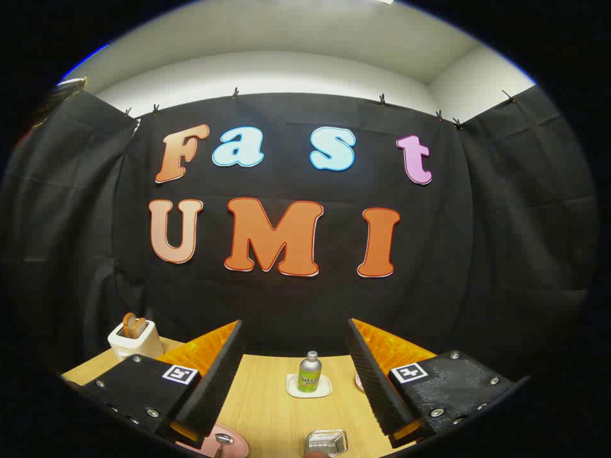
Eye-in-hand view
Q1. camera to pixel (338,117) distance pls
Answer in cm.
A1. It's 81.8 centimeters away.

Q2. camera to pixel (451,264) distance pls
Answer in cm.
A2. It's 79.3 centimeters away.

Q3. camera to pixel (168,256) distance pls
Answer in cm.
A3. It's 75.6 centimeters away.

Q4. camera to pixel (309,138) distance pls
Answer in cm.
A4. It's 80.2 centimeters away.

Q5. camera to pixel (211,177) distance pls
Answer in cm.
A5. It's 77.3 centimeters away.

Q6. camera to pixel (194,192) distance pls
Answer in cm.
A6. It's 76.7 centimeters away.

